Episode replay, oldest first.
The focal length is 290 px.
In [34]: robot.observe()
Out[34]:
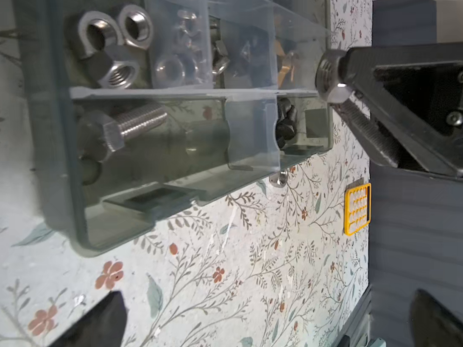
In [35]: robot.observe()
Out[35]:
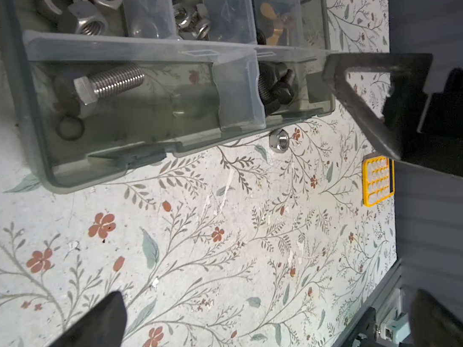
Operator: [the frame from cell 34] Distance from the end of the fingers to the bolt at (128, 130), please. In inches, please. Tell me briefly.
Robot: Approximately 4.8 in.
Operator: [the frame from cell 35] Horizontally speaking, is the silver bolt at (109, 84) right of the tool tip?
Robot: No.
